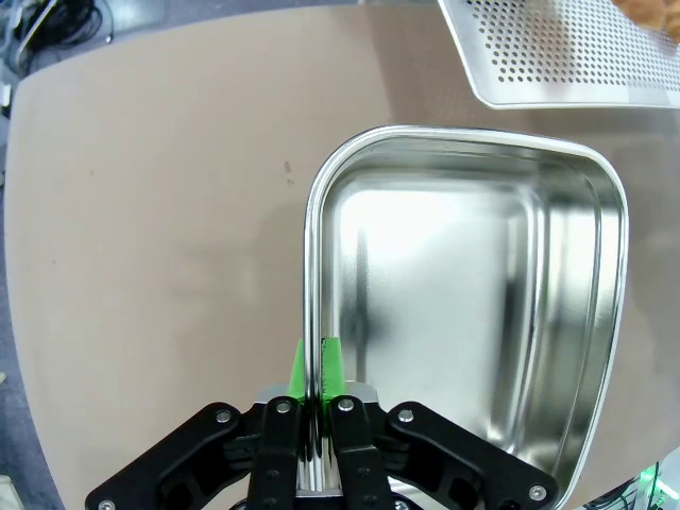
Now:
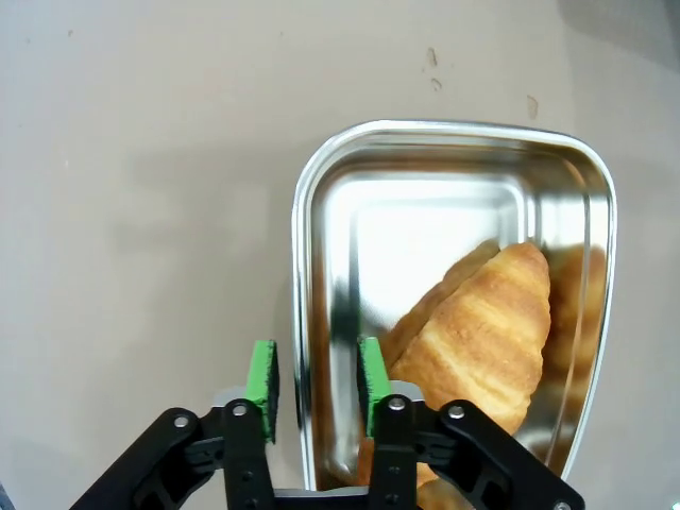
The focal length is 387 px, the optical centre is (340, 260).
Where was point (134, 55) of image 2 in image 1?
[131, 187]
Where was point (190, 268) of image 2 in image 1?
[172, 300]
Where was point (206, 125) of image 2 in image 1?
[173, 224]
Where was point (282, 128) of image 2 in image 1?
[211, 221]
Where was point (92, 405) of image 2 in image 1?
[119, 390]
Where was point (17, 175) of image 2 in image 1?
[70, 256]
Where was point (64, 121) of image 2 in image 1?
[97, 225]
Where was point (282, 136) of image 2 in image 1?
[212, 225]
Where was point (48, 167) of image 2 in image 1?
[90, 251]
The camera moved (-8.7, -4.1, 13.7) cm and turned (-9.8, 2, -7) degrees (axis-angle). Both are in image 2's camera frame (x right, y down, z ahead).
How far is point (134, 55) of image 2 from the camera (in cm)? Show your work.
Match in image 1: (131, 187)
Lens distortion: too large to triangulate
Depth by eye ~ 15.3 cm
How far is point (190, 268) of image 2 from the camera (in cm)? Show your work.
Match in image 1: (172, 300)
Lens distortion: too large to triangulate
Depth by eye ~ 17.3 cm
